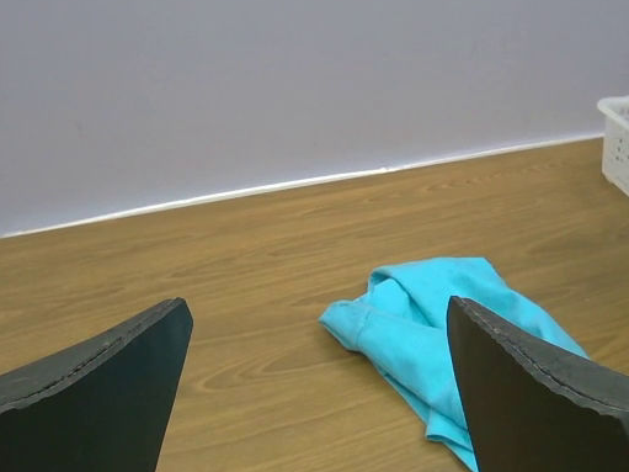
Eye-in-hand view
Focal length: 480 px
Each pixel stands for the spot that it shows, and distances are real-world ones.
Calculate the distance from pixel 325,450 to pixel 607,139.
58.8 centimeters
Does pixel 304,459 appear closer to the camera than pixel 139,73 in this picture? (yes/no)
yes
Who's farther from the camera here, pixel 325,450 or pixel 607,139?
pixel 607,139
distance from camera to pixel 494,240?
60.6 centimeters
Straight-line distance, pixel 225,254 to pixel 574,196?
49.7 centimeters
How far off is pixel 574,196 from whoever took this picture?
67.8 centimeters
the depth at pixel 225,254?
60.6 centimeters
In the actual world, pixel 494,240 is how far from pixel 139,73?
48.7 centimeters
